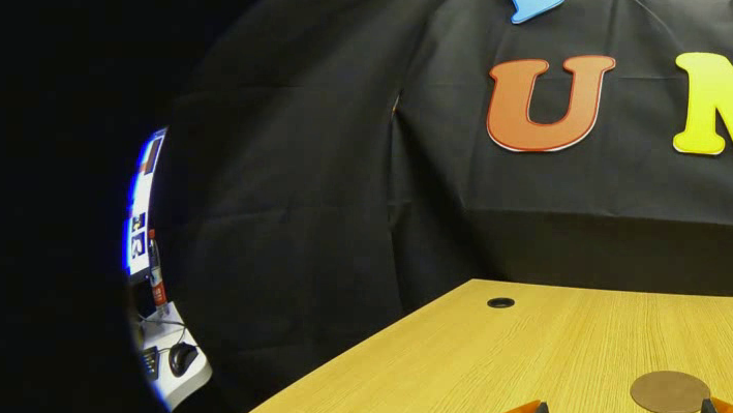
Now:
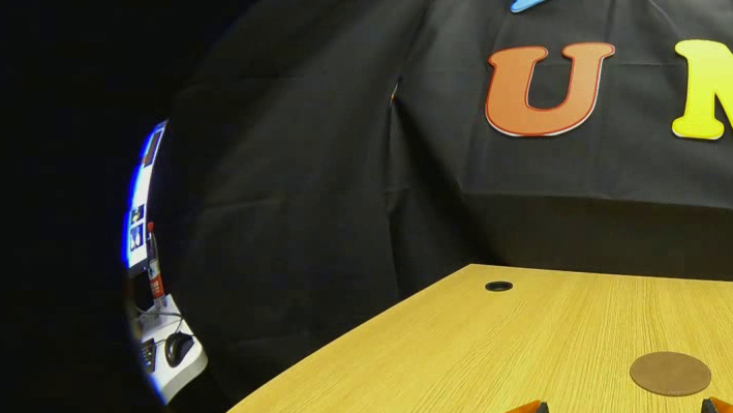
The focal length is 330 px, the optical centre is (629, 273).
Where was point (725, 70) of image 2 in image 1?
[726, 84]
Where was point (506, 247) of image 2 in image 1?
[508, 265]
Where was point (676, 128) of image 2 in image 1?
[677, 144]
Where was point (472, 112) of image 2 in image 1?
[474, 126]
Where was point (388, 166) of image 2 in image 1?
[390, 179]
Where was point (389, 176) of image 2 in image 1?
[391, 190]
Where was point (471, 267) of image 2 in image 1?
[474, 282]
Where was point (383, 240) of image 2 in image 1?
[385, 253]
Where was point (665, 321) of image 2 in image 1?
[666, 337]
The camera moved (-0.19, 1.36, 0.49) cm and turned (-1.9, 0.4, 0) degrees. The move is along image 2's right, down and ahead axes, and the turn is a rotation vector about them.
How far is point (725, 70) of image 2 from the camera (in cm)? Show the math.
Same point in image 1: (726, 84)
Lens distortion: too large to triangulate
Depth by eye ≈ 56.5 cm
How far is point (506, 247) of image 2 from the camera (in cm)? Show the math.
Same point in image 1: (508, 265)
Lens distortion: too large to triangulate
Depth by eye ≈ 65.9 cm
